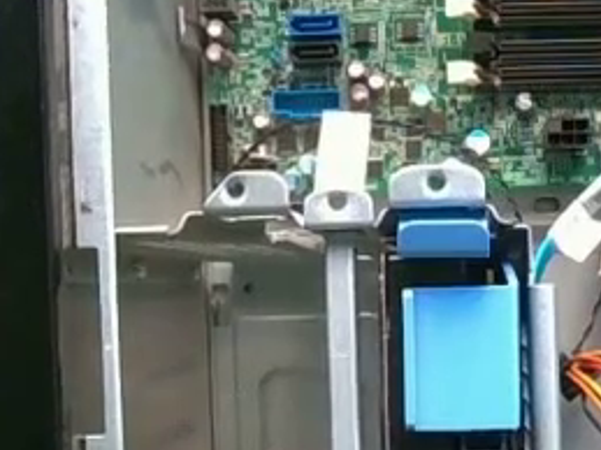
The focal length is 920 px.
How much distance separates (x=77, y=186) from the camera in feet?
0.538

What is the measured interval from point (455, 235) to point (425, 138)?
0.149 meters

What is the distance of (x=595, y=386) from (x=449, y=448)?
11.9cm

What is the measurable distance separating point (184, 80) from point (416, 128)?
7.5cm

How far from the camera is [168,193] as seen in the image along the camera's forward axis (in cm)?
28.0

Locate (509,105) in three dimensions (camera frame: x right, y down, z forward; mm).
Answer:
(68, -39, 299)

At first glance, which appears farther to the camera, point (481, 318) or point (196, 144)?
point (196, 144)

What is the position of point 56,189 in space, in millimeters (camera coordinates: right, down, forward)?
(-39, -5, 160)

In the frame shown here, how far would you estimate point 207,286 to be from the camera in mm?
325

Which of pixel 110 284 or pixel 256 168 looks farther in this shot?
pixel 256 168

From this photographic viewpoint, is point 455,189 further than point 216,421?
No

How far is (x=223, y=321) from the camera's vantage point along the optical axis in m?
0.326

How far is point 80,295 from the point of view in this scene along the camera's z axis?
6.40 inches

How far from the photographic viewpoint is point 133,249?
19.1 cm

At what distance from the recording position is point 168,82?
28.6 cm

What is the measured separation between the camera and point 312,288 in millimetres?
321

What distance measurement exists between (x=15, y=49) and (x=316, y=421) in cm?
19.3
